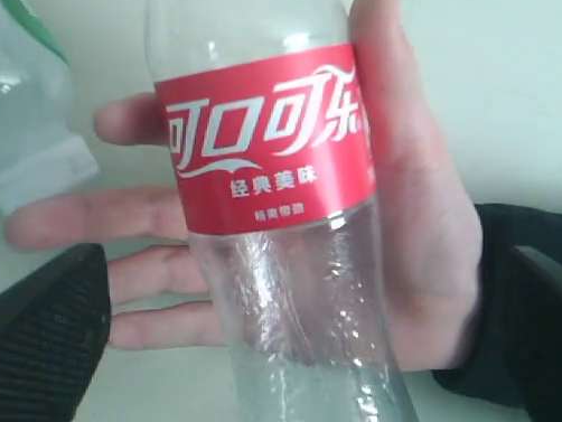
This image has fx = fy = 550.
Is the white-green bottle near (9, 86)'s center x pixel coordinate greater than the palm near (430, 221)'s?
No.

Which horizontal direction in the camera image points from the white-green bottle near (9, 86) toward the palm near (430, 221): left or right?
Right.

